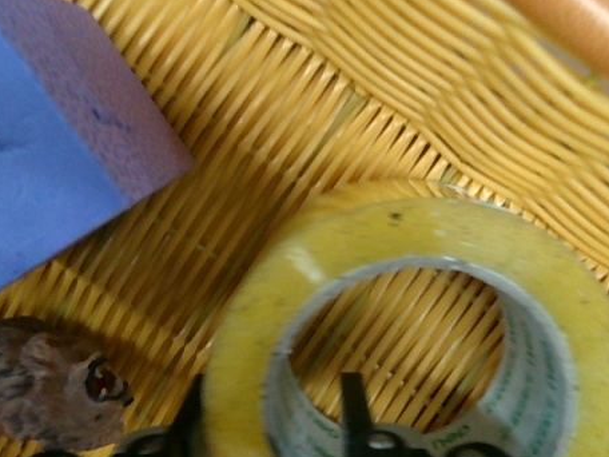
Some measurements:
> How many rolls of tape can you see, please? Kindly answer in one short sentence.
There is one roll of tape.
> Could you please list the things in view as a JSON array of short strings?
["roll of yellowish tape", "blue and purple block", "brown lumpy object", "yellow woven surface", "black gripper parts", "orange-brown object at the top right corner"]
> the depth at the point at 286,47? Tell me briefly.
Somewhere near 16.0 cm.
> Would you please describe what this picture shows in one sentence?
A close-up view shows a roll of yellowish tape, a blue and purple block and a brown lumpy object on a yellow woven surface, with black gripper parts at the bottom edge and part of an orange-brown object in the top right corner.
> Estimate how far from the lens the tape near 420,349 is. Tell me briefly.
18.1 cm.
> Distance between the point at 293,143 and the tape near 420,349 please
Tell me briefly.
Somewhere around 8.3 cm.
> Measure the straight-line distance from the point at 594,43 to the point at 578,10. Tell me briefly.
I'd say 0.8 cm.
